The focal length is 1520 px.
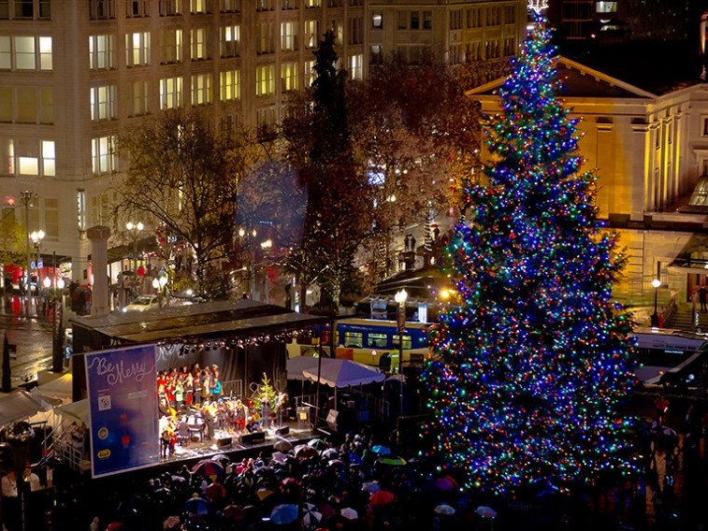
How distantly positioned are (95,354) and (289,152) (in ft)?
130

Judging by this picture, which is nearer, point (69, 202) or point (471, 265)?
point (471, 265)

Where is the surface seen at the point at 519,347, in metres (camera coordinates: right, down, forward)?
(4.18, 2.07, 38.66)

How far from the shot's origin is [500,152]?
3861 centimetres

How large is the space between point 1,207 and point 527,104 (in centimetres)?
4542

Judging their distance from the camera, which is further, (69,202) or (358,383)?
(69,202)

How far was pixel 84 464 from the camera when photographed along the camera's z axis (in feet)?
134

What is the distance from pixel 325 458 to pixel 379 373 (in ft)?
31.7

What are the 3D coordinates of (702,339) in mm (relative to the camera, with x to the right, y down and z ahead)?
(12651, 2697, 55670)

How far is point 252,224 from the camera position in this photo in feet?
230

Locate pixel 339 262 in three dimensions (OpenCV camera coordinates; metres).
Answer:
(-0.62, -0.14, 67.07)

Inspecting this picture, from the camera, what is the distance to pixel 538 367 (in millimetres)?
38512

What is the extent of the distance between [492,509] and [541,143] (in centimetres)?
912

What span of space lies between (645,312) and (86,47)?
103ft

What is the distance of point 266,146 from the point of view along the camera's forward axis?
79.4 meters

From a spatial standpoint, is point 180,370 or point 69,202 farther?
point 69,202

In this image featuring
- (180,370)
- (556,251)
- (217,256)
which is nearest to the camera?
(556,251)

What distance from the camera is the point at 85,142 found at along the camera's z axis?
78221mm

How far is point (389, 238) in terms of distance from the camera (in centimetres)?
7557

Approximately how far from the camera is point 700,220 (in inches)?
2949

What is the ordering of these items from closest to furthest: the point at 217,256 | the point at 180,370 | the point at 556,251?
the point at 556,251 < the point at 180,370 < the point at 217,256

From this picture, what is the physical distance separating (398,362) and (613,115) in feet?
98.5

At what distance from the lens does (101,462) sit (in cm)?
3937
